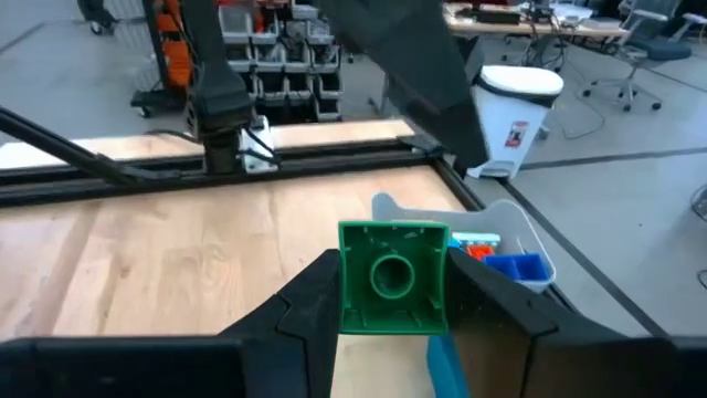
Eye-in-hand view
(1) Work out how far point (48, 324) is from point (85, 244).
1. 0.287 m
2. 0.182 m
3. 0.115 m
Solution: 3
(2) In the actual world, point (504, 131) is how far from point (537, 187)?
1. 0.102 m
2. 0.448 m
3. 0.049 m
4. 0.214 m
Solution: 2
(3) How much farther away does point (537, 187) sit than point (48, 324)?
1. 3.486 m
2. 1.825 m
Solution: 2
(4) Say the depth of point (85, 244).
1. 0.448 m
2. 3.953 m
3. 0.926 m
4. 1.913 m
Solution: 1
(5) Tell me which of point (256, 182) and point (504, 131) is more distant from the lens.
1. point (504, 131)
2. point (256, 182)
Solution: 1
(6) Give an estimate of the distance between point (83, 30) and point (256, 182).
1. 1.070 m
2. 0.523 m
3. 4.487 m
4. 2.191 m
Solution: 3
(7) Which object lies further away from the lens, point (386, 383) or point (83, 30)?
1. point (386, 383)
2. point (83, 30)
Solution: 2
